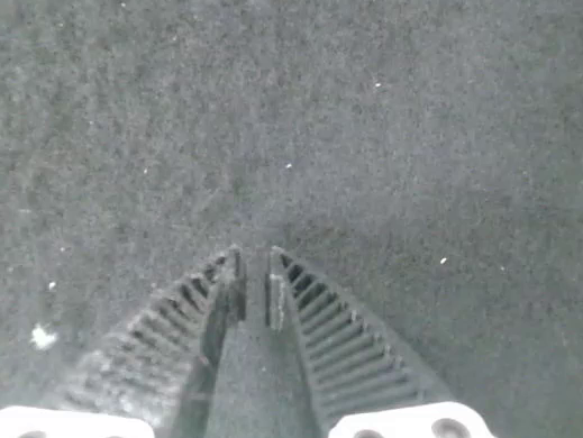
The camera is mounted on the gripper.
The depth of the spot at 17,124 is fourteen centimetres.
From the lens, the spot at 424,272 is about fourteen centimetres away.
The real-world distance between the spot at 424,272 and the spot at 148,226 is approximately eight centimetres.
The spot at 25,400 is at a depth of fourteen centimetres.
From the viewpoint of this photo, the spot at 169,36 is fourteen centimetres away.
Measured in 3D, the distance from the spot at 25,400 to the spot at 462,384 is twelve centimetres.
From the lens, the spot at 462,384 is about fifteen centimetres away.
